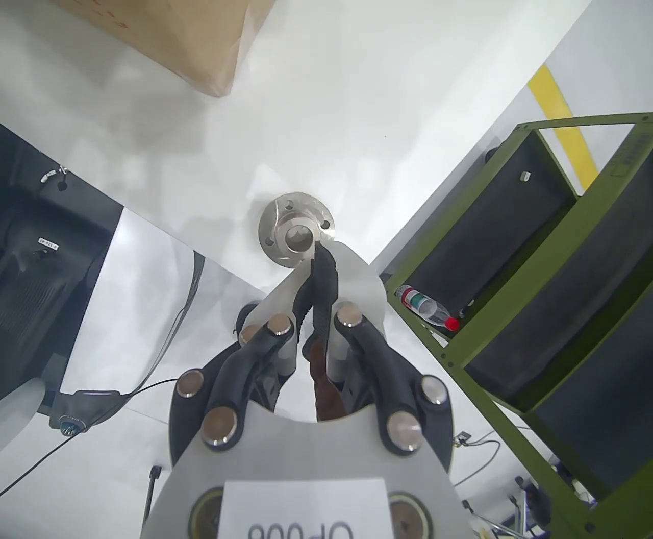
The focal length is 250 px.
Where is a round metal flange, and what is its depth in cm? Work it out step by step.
Location: (293, 221)
Opposite edges: (264, 251), (321, 203)
Size in the image = √((321 − 264)² + (251 − 203)²) = 75 px
True size ≈ 5.5 cm
Depth = focal length × true size / size in the image = 250 × 5.5 / 75 = 18.3 cm
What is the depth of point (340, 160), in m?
0.174
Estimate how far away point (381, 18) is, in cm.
14.6
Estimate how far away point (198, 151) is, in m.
0.160
